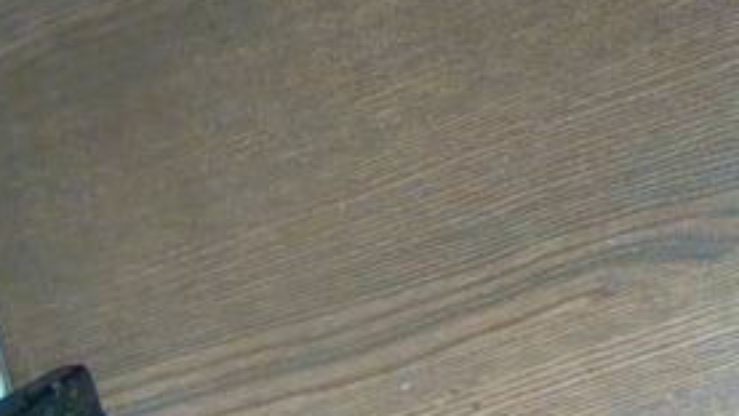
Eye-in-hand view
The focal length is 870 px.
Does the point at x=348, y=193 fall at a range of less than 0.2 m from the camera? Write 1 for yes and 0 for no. 0
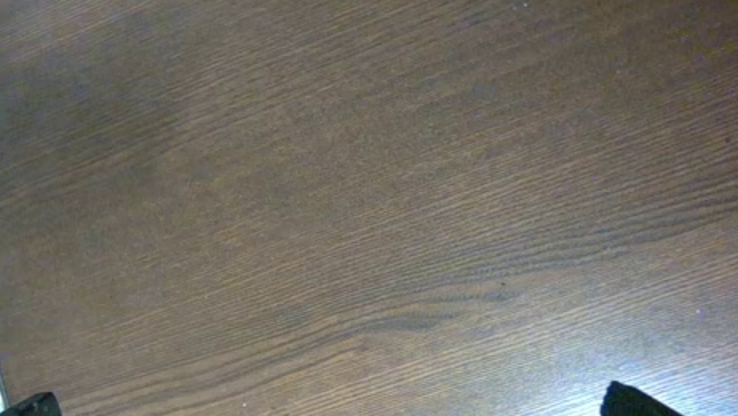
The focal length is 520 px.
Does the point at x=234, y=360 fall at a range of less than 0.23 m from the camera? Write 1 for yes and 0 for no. 0
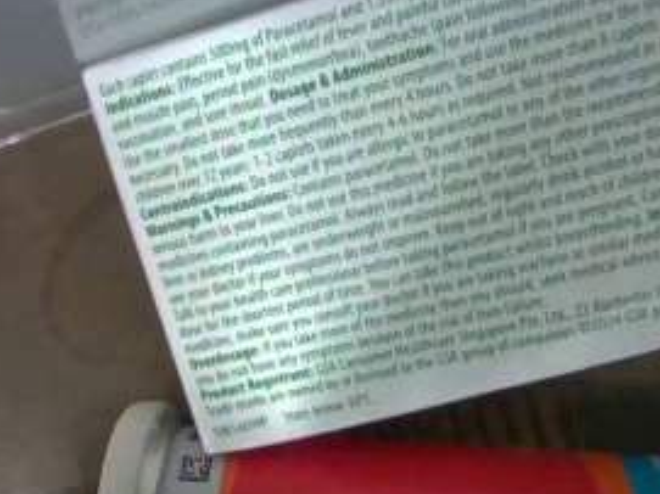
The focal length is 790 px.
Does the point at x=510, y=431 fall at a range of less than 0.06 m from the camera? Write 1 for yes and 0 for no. 0
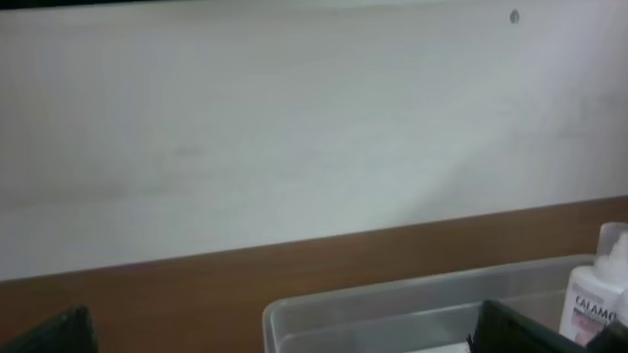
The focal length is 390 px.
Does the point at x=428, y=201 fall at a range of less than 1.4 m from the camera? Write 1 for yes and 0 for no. 1
